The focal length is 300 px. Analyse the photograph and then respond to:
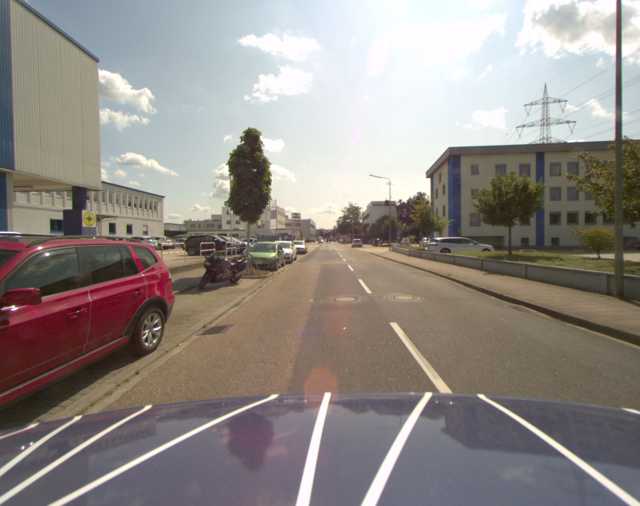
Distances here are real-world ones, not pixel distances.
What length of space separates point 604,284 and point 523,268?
10.3 feet

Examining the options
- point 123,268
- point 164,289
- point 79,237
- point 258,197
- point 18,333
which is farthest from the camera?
point 79,237

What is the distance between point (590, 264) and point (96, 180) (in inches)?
785

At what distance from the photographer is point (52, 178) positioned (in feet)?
42.0

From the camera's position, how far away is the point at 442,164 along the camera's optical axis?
41.3 metres

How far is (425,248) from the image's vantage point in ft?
69.0

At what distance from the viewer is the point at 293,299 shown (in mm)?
8629

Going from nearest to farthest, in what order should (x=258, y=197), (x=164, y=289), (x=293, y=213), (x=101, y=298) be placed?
(x=101, y=298)
(x=164, y=289)
(x=258, y=197)
(x=293, y=213)

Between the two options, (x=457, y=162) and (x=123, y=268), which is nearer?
(x=123, y=268)

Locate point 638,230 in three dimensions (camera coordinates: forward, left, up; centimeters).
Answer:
(3460, -3823, 268)

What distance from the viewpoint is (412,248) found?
24.3 metres

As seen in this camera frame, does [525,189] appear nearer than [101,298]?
No

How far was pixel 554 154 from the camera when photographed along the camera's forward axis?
35321 mm

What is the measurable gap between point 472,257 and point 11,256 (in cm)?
1509

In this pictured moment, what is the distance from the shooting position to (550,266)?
29.4 ft

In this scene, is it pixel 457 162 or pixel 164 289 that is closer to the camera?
pixel 164 289

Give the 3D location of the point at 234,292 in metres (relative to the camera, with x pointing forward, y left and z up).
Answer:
(9.87, 2.77, -1.27)

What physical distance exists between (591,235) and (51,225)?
1519 inches

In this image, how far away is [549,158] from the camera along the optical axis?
3538 centimetres

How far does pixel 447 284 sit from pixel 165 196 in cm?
4627

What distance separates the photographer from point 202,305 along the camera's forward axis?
8.05m

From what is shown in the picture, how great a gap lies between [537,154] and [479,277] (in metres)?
36.4

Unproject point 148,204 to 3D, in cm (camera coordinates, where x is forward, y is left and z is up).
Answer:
(4156, 2350, 662)
